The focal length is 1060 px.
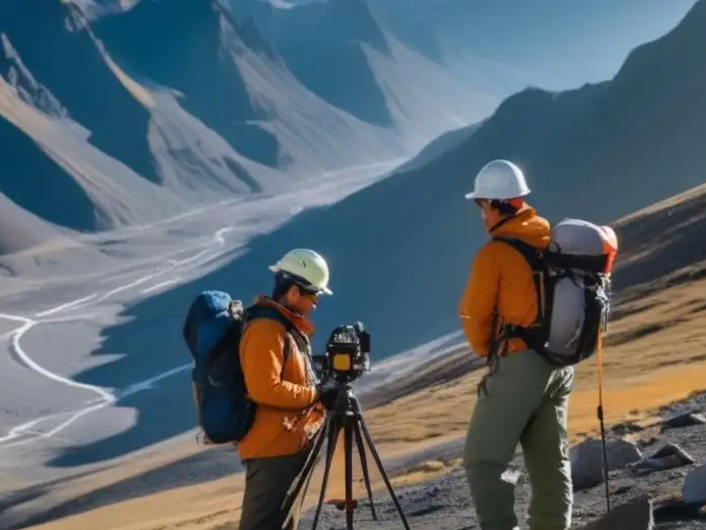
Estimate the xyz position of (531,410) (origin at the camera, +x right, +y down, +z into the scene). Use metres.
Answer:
(1.63, 1.33, 9.75)

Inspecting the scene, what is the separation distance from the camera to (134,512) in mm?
45946

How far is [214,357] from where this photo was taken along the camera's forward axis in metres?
9.84

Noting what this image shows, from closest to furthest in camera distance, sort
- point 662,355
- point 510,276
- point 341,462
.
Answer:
point 510,276
point 341,462
point 662,355

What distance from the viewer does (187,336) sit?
10.2 metres

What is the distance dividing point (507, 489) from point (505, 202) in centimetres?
264

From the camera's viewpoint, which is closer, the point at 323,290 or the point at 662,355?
the point at 323,290

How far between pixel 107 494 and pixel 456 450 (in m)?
40.2

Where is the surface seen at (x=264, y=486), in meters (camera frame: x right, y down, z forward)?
(-0.88, 2.20, 10.45)

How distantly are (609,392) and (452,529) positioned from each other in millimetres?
20073

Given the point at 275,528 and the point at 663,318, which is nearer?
the point at 275,528

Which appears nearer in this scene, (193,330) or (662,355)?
(193,330)

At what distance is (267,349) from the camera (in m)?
9.58

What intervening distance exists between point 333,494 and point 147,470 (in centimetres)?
4734

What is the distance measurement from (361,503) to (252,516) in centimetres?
1108

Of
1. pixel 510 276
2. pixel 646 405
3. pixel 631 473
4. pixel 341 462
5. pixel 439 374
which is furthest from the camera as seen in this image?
pixel 439 374

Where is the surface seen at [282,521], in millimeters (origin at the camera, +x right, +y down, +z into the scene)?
(-715, 2583, 10610)

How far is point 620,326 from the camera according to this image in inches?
2256

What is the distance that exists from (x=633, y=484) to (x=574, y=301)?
5.67m

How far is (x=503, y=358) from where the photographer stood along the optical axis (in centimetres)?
975

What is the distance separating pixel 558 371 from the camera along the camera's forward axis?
9935mm

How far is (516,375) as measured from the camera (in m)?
9.67

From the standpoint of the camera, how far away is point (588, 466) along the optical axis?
15588 mm
